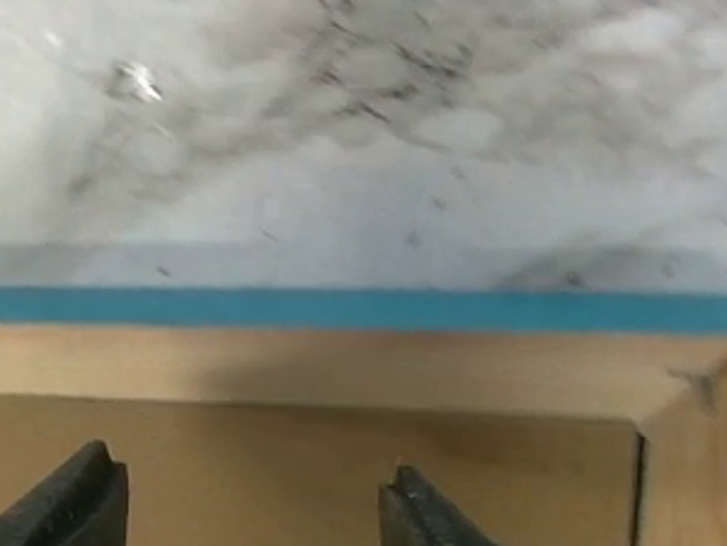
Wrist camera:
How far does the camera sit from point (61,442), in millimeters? 181 mm
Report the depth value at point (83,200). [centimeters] 17.9 cm
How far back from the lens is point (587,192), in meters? 0.165 m
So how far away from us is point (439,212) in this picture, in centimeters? 16.9 cm
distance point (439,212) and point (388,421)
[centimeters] 3.8 cm
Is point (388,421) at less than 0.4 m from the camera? Yes
